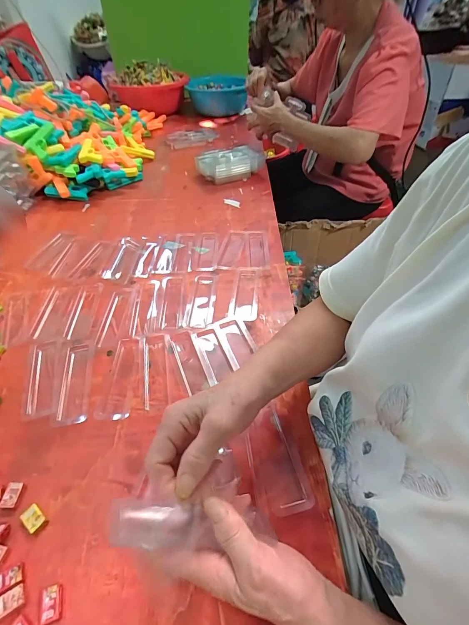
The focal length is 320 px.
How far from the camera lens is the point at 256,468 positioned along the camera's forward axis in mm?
372

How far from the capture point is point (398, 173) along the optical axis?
1018 mm

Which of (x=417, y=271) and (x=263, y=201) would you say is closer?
(x=417, y=271)

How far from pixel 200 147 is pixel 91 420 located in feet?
3.159

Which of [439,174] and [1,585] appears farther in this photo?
[1,585]

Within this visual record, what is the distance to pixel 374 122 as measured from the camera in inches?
30.75

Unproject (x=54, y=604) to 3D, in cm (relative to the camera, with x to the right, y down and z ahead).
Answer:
(-16.2, 26.4, 28.8)

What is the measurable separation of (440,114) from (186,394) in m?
2.143

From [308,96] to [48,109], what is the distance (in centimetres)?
83.7

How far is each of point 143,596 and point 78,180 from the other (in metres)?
0.859

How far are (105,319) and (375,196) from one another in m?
0.969

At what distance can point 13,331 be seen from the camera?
533 mm

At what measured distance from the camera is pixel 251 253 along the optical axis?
0.665 m

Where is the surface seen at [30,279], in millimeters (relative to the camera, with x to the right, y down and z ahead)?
(-394, -63, 618)

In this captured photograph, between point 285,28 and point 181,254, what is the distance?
1693 mm

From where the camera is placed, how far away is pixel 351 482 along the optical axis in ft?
0.959

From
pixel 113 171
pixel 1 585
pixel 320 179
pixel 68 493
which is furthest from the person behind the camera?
pixel 320 179

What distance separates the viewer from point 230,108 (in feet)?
4.279

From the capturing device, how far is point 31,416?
415 millimetres

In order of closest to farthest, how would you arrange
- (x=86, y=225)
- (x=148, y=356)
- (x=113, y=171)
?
(x=148, y=356)
(x=86, y=225)
(x=113, y=171)

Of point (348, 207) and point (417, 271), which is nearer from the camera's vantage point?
point (417, 271)

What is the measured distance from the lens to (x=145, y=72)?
125.7 cm

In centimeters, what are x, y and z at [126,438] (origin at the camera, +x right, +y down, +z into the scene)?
(-13.5, 15.8, 40.1)
